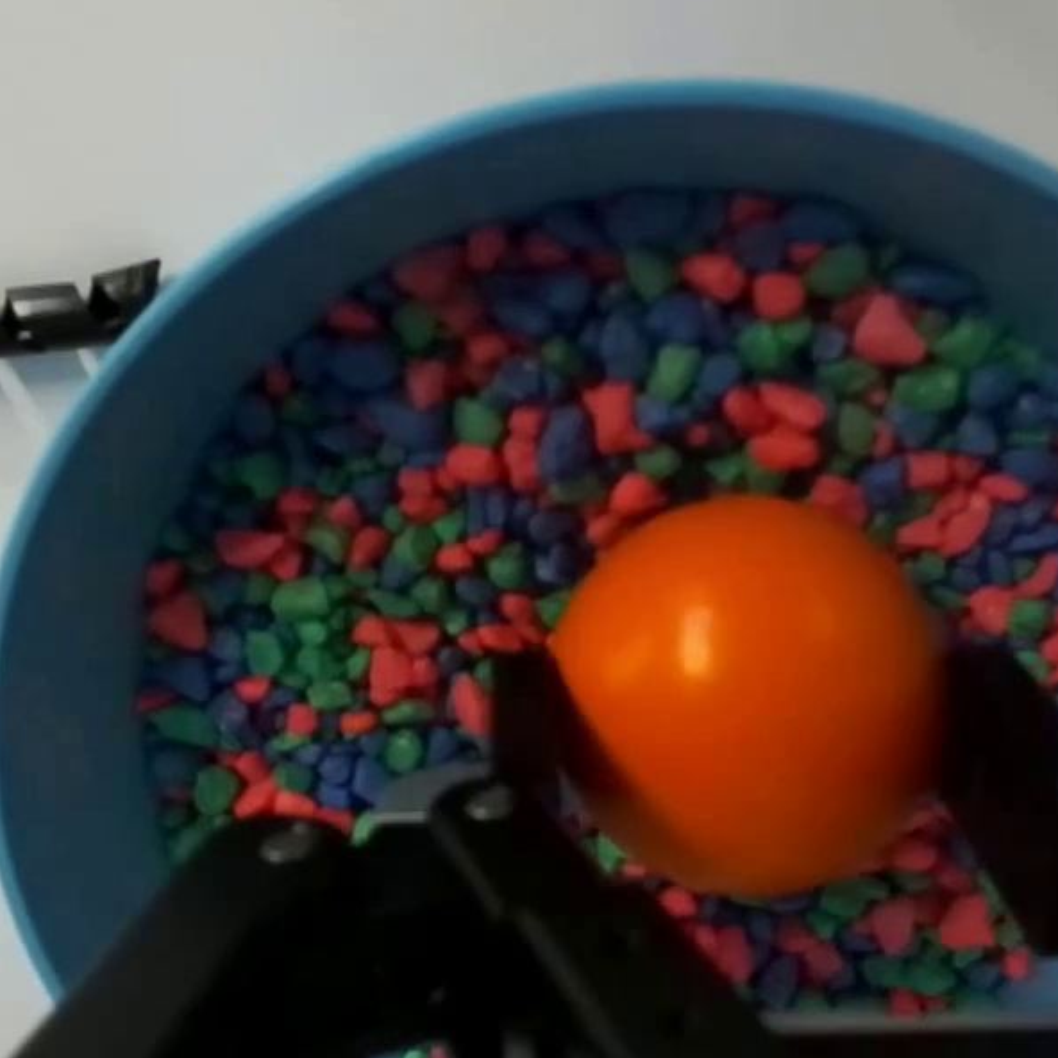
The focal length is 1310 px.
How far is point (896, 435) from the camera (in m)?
0.17
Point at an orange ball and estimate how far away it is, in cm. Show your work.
Position in the image: (747, 619)
Opposite edges: (696, 503), (828, 881)
Apparent size = √((828 − 696)² + (881 − 503)²) = 400 px
Physical size ≈ 4.9 cm
Depth = focal length × physical size ÷ apparent size = 1310 × 4.9 ÷ 400 = 16.0 cm
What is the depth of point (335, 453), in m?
0.18
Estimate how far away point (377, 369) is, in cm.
17.1
